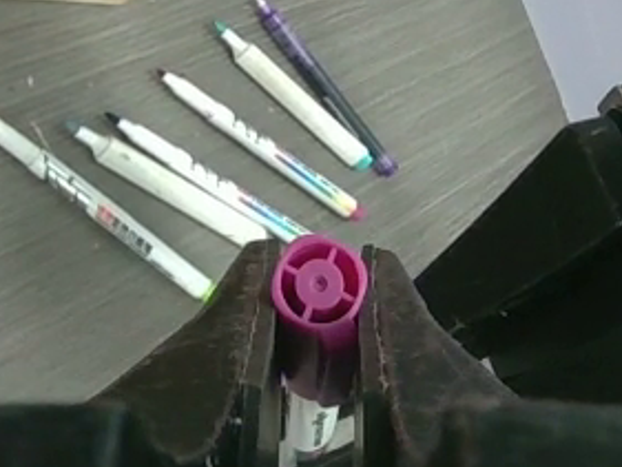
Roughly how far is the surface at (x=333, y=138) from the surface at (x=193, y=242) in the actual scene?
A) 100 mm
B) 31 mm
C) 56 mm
A)
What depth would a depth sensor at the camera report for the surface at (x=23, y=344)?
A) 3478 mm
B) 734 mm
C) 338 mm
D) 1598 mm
C)
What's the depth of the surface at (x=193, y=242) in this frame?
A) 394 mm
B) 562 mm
A)
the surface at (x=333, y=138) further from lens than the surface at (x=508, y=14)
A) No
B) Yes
A)
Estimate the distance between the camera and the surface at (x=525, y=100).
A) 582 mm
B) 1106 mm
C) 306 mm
A)
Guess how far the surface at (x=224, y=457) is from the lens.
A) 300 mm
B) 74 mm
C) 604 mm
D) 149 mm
B)
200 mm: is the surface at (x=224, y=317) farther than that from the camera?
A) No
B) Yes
A)
